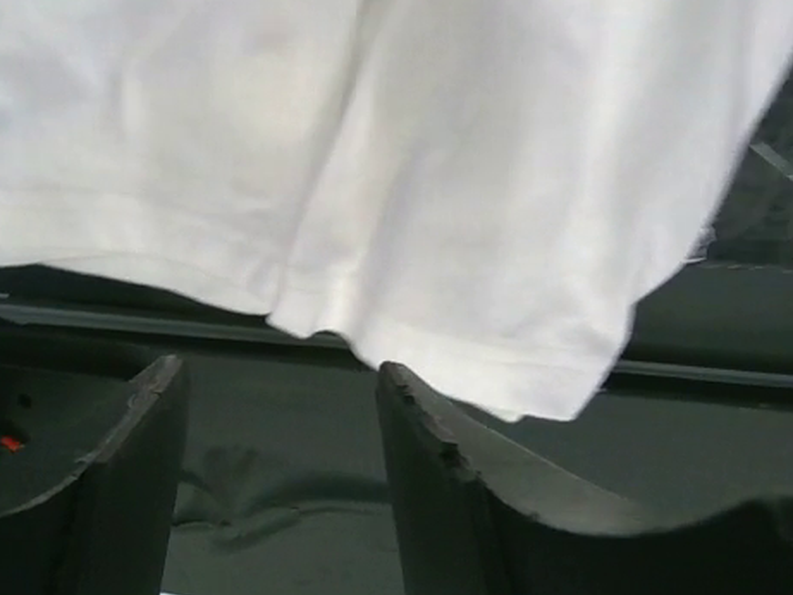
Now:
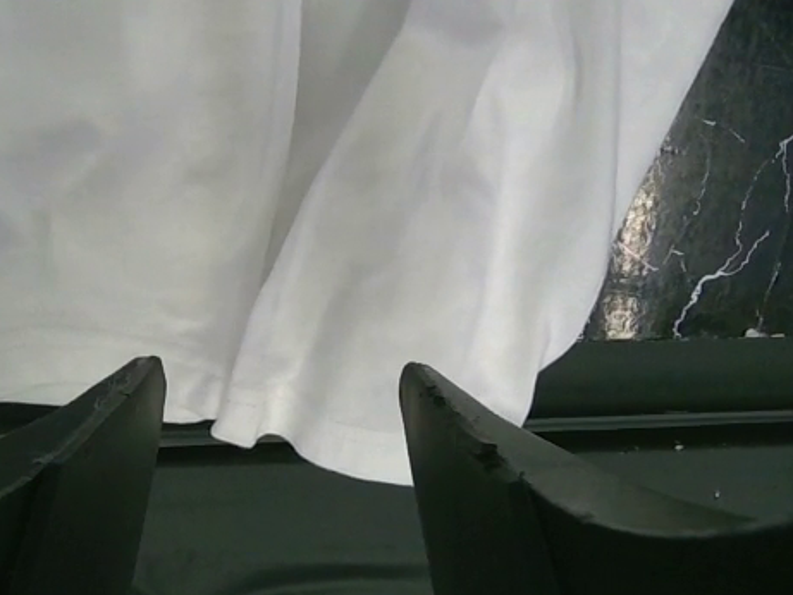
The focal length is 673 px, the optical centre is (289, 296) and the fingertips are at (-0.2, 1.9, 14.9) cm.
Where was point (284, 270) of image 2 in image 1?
[346, 143]
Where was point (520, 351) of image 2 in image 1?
[615, 265]
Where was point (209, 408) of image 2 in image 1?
[267, 292]
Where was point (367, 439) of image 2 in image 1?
[426, 342]
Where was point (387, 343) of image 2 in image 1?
[453, 231]
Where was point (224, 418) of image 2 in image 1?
[281, 304]
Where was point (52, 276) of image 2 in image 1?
[123, 139]
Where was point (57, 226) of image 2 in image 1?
[130, 88]
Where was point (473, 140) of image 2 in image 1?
out of view
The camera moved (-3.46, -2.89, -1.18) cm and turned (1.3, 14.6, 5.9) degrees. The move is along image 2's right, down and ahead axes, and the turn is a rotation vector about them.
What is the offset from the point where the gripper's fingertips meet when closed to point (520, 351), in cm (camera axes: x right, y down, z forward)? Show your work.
In image 1: (615, 265)
Lens distortion: small
Without the rotation = (615, 265) rotated by (-1.3, -14.6, -5.9) degrees = (419, 260)
Shift in x = 419 - 520 = -101 px
Pixels from centre = 419 - 289 = 130 px
Depth = (focal length * move right - pixels from centre * move ahead) / shift = (673 * (-3.46) - 130 * (-1.18)) / (-101) = (-2328.58 - (-153.4)) / (-101) = -2175.18 / (-101) = 21.5 cm
Right of the camera = (x - centre x) * depth / focal length = (520 - 289) * 21.5 / 673 = 7.4 cm
Down from the camera = (y - centre y) * depth / focal length = (351 - 296) * 21.5 / 673 = 1.8 cm
From the fingertips = (right, down, depth) - fingertips = (7.4, 1.8, 21.5) - (-0.2, 1.9, 14.9) = (7.6, -0.1, 6.6) cm
Between the fingers? no
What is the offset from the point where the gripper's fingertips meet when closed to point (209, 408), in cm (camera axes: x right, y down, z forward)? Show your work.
In image 1: (267, 292)
Lens distortion: small
Without the rotation = (267, 292) rotated by (-1.3, -14.6, -5.9) degrees = (91, 319)
Shift in x = 91 - 209 = -118 px
Pixels from centre = 91 - 289 = -198 px
Depth = (focal length * move right - pixels from centre * move ahead) / shift = (673 * (-3.46) - (-198) * (-1.18)) / (-118) = (-2328.58 - 233.64) / (-118) = -2562.22 / (-118) = 21.7 cm
Right of the camera = (x - centre x) * depth / focal length = (209 - 289) * 21.7 / 673 = -2.6 cm
Down from the camera = (y - centre y) * depth / focal length = (408 - 296) * 21.7 / 673 = 3.6 cm
From the fingertips = (right, down, depth) - fingertips = (-2.6, 3.6, 21.7) - (-0.2, 1.9, 14.9) = (-2.4, 1.7, 6.8) cm
Between the fingers? no
